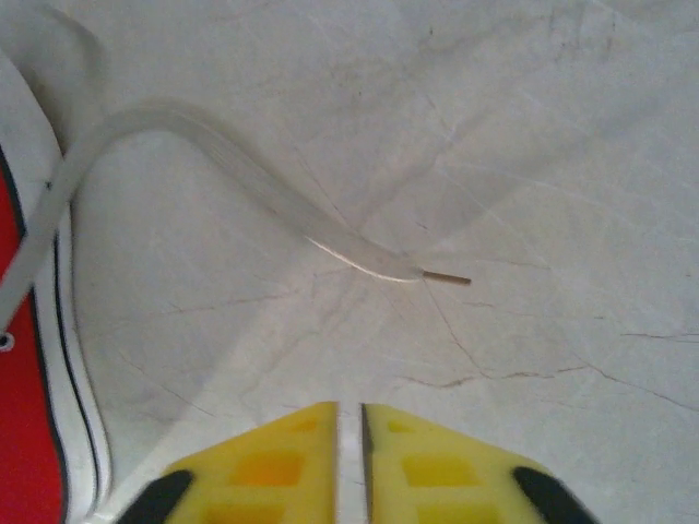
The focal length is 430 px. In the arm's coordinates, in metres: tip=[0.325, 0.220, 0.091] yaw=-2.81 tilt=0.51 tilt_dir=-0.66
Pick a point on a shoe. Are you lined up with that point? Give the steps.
Shoe: pixel (55, 455)
Going straight down, the gripper lands at: (409, 345)
Offset right in the image ≈ -0.157 m
Offset up in the image ≈ -0.054 m
Image right, in the arm's axes = (cos(yaw), sin(yaw)) = (cos(-2.81), sin(-2.81)) = (-0.946, -0.326)
Image up, in the arm's axes = (-sin(yaw), cos(yaw)) = (0.326, -0.946)
Move = offset right · image right + offset up · image up = -0.157 · (-0.946, -0.326) + (-0.054) · (0.326, -0.946) = (0.131, 0.102) m
Goal = tip + move = (0.325, 0.220) + (0.131, 0.102) = (0.456, 0.322) m
Length of the move = √(0.131² + 0.102²) = 0.166 m
Lined up (within 0.02 m)? 0.166 ≥ 0.02, so no
